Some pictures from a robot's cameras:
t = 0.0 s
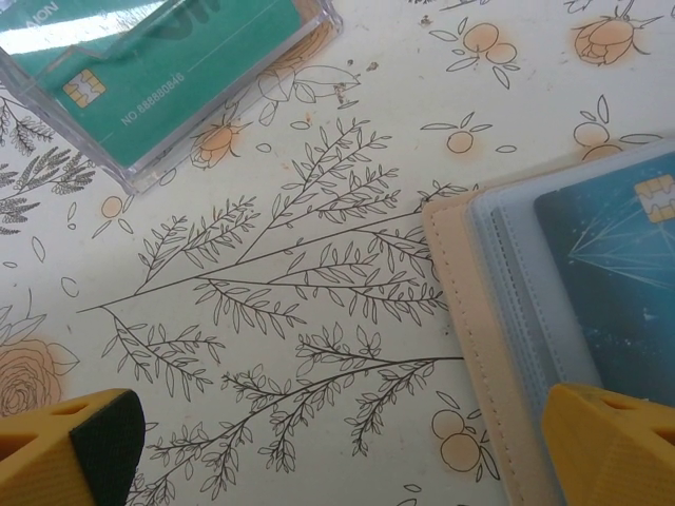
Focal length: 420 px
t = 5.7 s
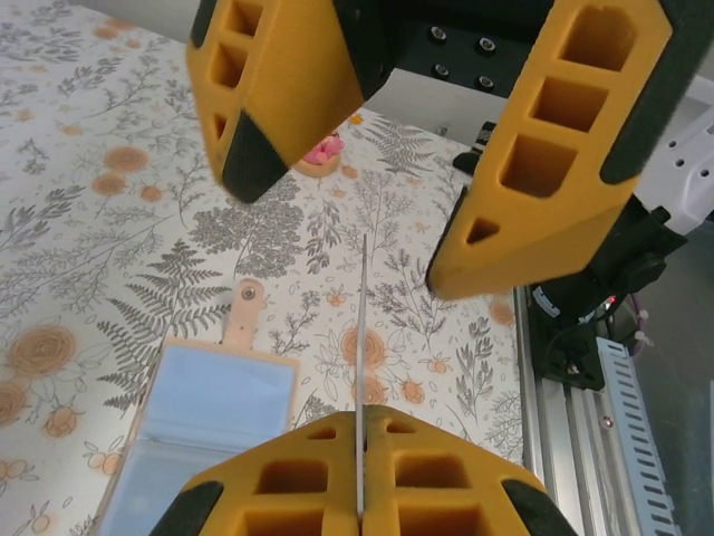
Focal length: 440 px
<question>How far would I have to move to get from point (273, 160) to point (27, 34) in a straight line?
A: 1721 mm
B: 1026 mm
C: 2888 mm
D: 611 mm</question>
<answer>D: 611 mm</answer>
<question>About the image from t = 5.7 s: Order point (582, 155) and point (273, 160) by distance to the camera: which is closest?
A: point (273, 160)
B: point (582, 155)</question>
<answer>B: point (582, 155)</answer>
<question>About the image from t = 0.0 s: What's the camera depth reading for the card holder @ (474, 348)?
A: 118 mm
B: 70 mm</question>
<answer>A: 118 mm</answer>
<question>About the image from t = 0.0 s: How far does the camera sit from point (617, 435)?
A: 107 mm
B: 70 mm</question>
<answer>B: 70 mm</answer>
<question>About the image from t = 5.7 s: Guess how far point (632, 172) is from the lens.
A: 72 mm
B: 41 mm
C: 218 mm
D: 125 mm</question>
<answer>A: 72 mm</answer>
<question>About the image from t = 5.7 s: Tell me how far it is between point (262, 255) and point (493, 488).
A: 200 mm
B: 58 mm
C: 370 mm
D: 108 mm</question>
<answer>C: 370 mm</answer>
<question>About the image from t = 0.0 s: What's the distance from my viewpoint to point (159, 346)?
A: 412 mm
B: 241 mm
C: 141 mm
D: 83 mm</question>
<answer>C: 141 mm</answer>
